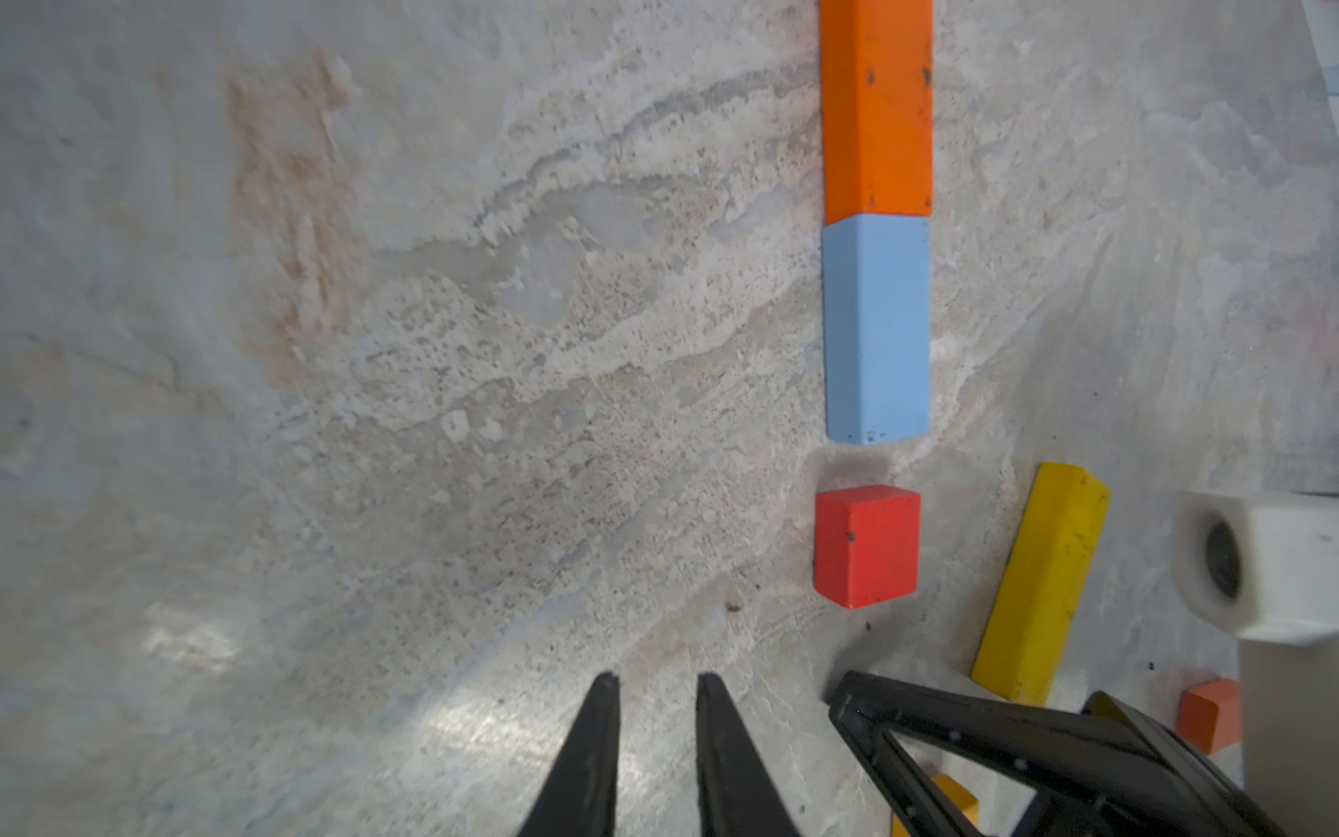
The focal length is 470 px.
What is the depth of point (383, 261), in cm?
9.5
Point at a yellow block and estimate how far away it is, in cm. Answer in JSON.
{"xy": [1020, 652], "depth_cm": 17.9}
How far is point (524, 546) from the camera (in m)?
0.112
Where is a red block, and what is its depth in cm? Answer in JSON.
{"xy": [867, 538], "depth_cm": 13.8}
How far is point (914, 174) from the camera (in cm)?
13.3
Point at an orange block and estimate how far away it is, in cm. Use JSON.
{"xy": [876, 33], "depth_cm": 12.3}
